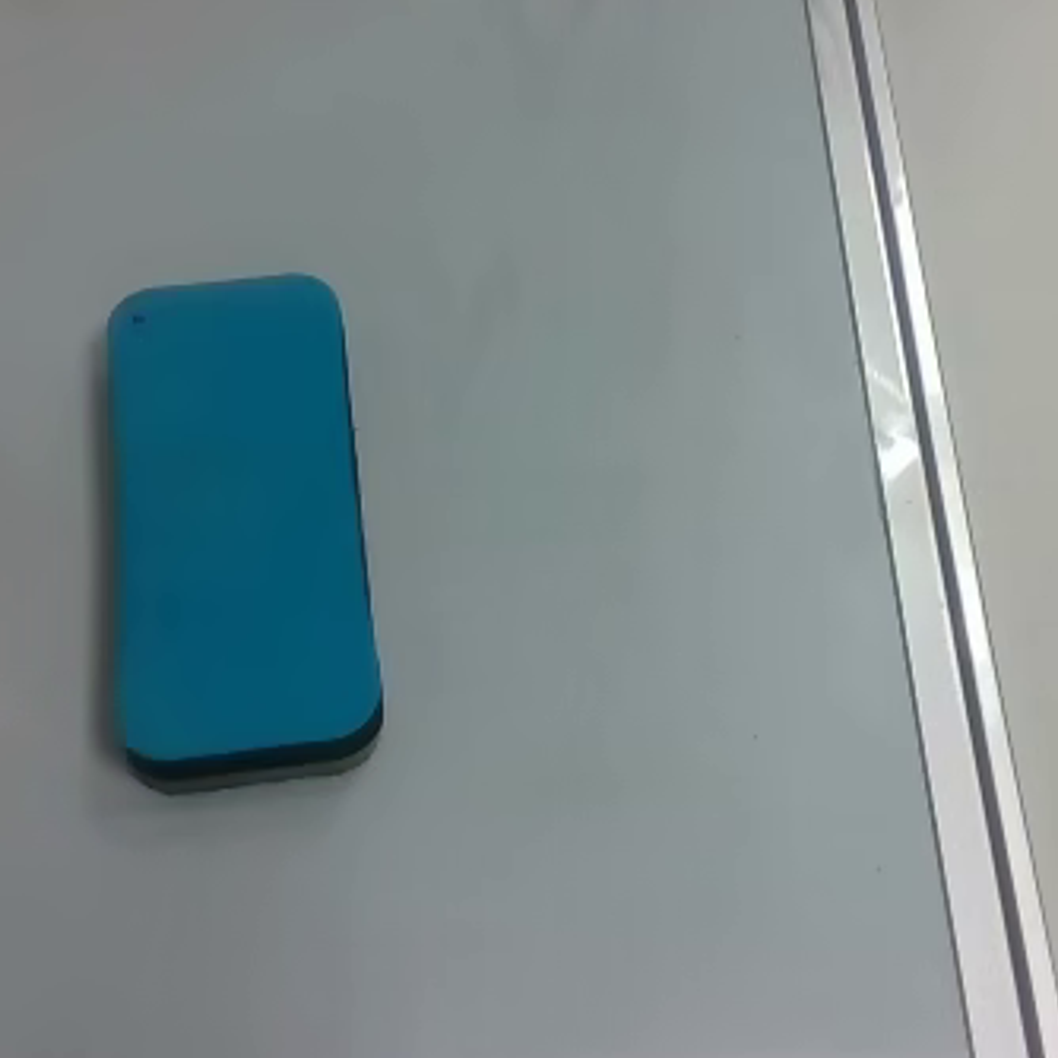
- From this photo, how wide is the small teal-blue rounded eraser at (242, 530) in centimeters? Return JSON.
- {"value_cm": 4.8}
